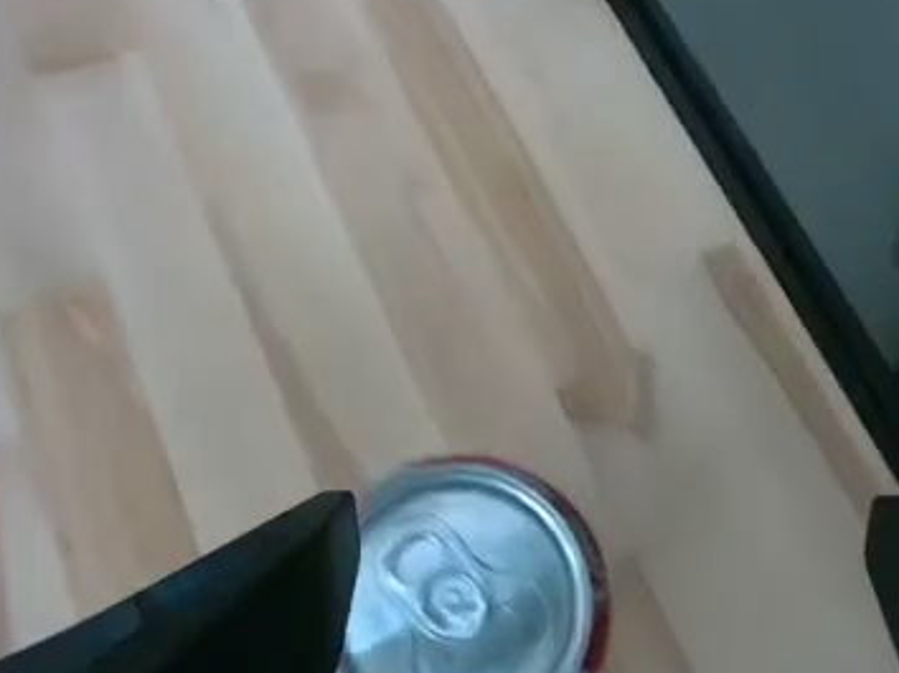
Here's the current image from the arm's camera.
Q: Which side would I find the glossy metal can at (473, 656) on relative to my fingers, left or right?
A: Left.
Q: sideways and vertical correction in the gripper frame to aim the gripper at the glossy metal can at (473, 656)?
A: Left: 0.9 inches; down: 1.8 inches.
